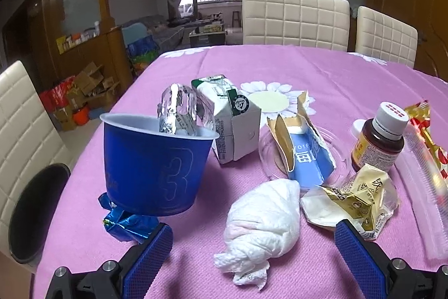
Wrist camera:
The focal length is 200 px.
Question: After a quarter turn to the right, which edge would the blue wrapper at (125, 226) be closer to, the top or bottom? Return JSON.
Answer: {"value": "top"}

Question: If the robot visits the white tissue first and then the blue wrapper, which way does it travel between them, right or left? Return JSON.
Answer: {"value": "left"}

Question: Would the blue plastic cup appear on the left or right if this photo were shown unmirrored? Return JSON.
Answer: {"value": "left"}

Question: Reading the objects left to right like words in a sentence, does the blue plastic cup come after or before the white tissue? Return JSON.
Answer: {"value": "before"}

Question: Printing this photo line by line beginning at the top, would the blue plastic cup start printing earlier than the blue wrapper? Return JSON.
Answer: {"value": "yes"}

